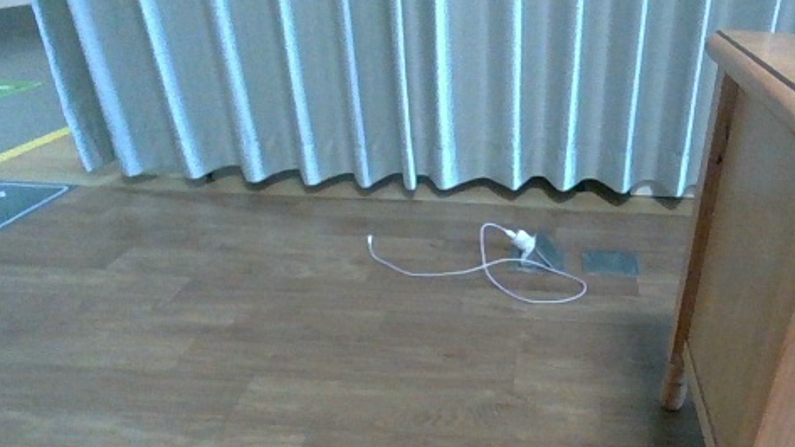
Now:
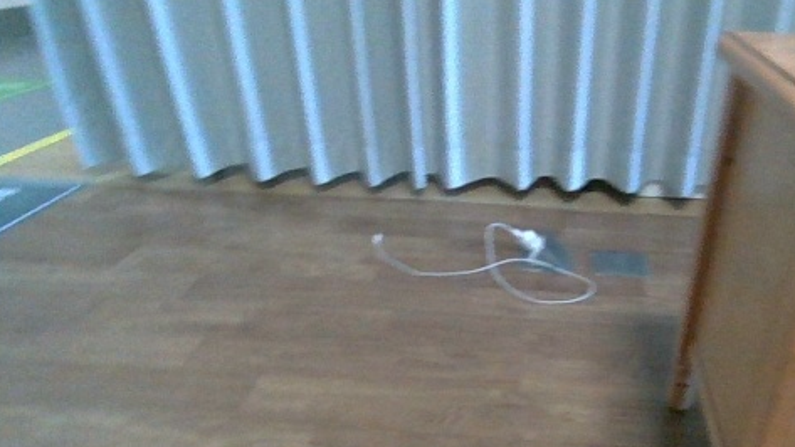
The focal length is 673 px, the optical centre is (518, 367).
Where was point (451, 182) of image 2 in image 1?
[443, 183]
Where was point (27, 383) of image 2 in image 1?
[17, 387]
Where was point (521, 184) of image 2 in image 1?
[514, 184]
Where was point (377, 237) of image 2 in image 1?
[369, 238]
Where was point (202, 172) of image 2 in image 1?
[194, 173]
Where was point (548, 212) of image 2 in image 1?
[541, 212]
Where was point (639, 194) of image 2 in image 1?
[631, 193]
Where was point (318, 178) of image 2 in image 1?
[310, 179]
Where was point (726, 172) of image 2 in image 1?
[718, 171]
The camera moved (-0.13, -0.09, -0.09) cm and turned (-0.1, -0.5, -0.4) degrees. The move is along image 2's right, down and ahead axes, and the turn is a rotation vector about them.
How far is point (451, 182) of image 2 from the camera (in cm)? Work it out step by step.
Match in image 1: (443, 183)
Lens distortion: small
Without the rotation = (443, 183) rotated by (0.1, 0.5, 0.4) degrees = (450, 181)
Disparity in x = 450 − 451 = -1 px, too small to triangulate
Estimated depth ≈ 165.6 cm
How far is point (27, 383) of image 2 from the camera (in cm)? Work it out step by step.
Match in image 1: (17, 387)
Lens distortion: small
Without the rotation = (17, 387) rotated by (0.1, 0.5, 0.4) degrees = (26, 382)
Disparity in x = 26 − 27 = -1 px, too small to triangulate
Estimated depth ≈ 100.5 cm
